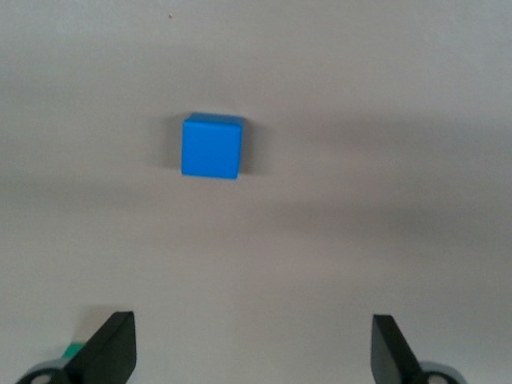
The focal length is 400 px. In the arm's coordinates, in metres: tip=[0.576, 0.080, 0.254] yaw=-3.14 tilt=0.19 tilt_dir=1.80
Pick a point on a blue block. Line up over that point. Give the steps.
Blue block: pixel (212, 145)
Going straight down, the gripper lands at: (259, 162)
Gap right in the picture ≈ -0.040 m
Gap up in the picture ≈ 0.029 m
Picture right, in the arm's axes = (cos(yaw), sin(yaw)) = (cos(-3.14), sin(-3.14)) = (-1.000, -0.002)
Picture up, in the arm's axes = (-sin(yaw), cos(yaw)) = (0.002, -1.000)
Move = gap right * picture right + gap up * picture up = -0.040 * (-1.000, -0.002) + 0.029 * (0.002, -1.000) = (0.040, -0.029) m
Goal = tip + move = (0.576, 0.080) + (0.040, -0.029) = (0.616, 0.051) m
Distance to move = sqrt(0.040^2 + (-0.029)^2) = 0.049 m
Lined up before moving (within 0.02 m)? 0.049 >= 0.02, so no
